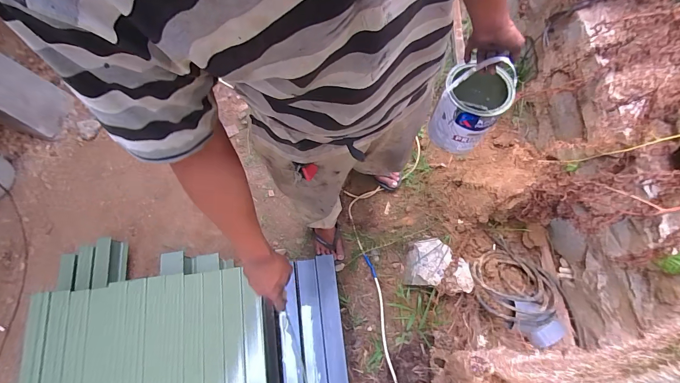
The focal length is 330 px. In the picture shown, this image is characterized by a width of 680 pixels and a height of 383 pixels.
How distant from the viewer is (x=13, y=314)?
1291 mm

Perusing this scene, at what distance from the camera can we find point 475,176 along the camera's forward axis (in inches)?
49.18

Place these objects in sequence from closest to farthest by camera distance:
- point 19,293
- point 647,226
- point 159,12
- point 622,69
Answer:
point 159,12 < point 647,226 < point 622,69 < point 19,293

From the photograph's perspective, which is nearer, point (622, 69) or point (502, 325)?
point (622, 69)

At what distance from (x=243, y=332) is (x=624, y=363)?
36.06 inches

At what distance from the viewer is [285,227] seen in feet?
4.460

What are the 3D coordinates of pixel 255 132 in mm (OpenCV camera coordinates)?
(-152, -106, 601)

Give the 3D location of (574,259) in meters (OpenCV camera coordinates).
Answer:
(0.829, 0.240, 1.196)

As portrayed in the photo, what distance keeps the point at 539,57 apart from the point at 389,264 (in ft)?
3.130

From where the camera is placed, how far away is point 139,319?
1002mm

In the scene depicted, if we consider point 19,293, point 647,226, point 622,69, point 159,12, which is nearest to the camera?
point 159,12

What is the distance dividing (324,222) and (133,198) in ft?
2.883

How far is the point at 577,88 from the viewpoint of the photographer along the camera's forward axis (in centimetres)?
106.5

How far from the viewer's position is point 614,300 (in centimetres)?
101.9

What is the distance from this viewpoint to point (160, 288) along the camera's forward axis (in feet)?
3.360

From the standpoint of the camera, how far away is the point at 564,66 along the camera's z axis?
1111 millimetres

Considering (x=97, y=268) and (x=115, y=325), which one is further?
(x=97, y=268)

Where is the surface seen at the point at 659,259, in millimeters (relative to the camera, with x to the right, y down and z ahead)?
(757, 162, 804)

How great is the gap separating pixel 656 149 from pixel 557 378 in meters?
0.735

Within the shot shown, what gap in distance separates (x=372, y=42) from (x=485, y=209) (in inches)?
41.58

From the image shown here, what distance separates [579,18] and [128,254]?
1796mm

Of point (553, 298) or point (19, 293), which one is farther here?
point (19, 293)

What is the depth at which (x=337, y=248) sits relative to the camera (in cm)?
129.2
